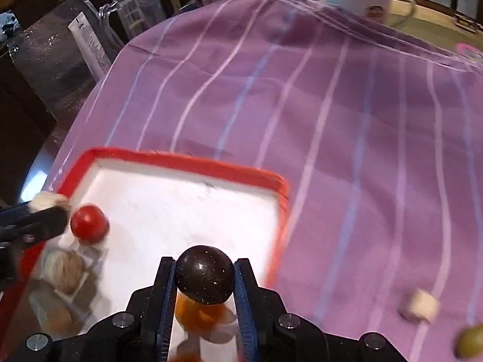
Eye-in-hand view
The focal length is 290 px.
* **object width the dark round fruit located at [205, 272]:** 2.3 centimeters
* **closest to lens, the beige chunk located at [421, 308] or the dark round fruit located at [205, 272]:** the dark round fruit
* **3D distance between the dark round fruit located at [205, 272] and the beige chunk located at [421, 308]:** 14.6 centimeters
